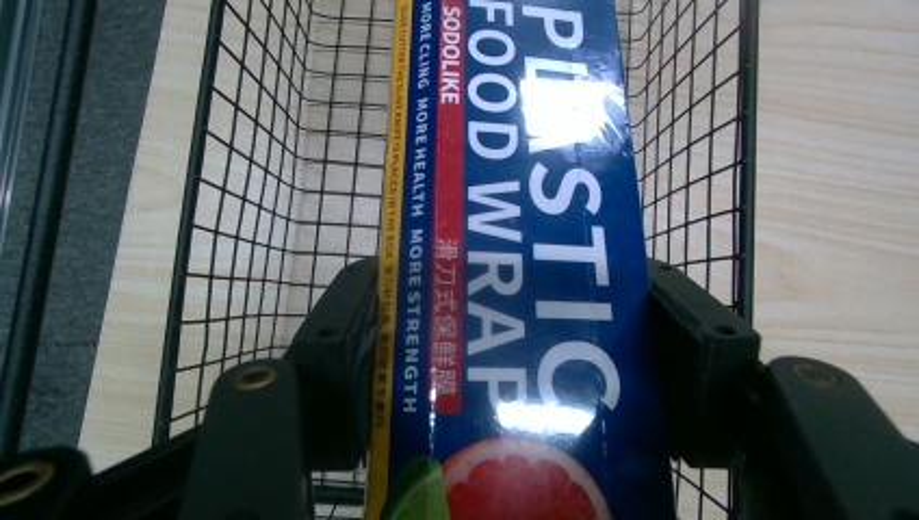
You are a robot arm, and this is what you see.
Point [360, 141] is 0.0 centimetres above the table.
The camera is 20.3 centimetres above the table.
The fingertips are 8.9 centimetres off the table.
